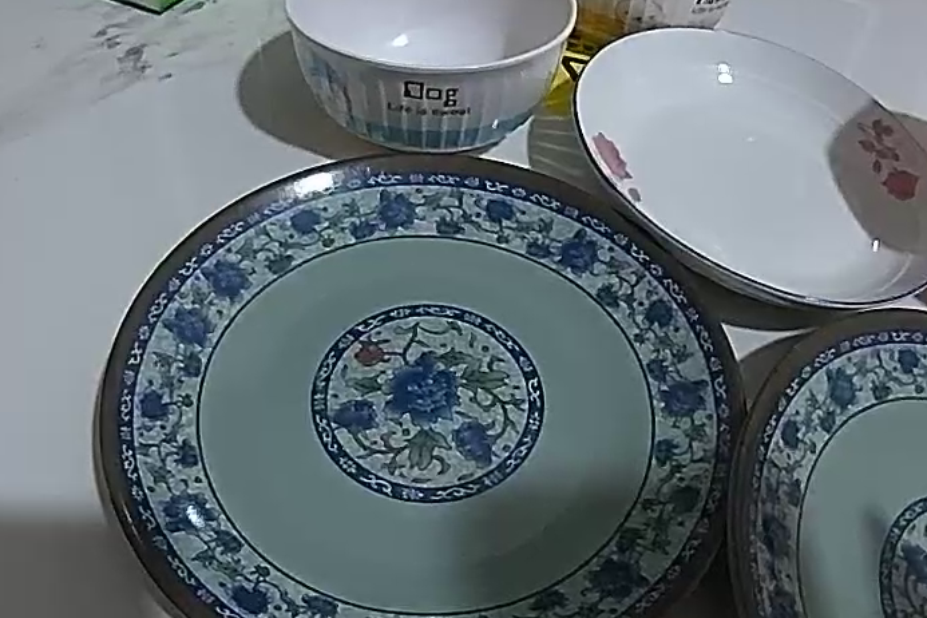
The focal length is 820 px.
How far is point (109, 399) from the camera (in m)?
0.241
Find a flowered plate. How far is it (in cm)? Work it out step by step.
Location: (414, 415)
Edges: (99, 416), (729, 448)
Size in pixels = sqrt((729 - 99)^2 + (448 - 416)^2) = 631 px
Real size ≈ 19.2 cm
Depth = focal length * real size / size in pixels = 820 * 19.2 / 631 = 25.0 cm
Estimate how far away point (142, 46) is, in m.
0.380
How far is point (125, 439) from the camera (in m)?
0.237
